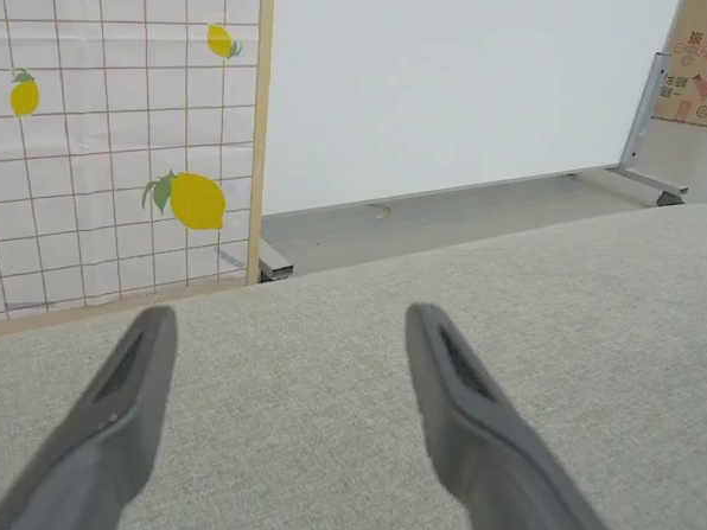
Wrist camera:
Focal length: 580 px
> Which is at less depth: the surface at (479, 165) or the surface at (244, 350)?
surface at (244, 350)
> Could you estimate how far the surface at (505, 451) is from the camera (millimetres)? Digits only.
99
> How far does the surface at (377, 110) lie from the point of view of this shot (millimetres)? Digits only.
1121
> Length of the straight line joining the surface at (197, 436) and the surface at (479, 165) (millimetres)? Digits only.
1220
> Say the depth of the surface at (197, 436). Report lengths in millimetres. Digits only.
206
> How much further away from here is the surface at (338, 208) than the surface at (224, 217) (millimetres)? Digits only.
349
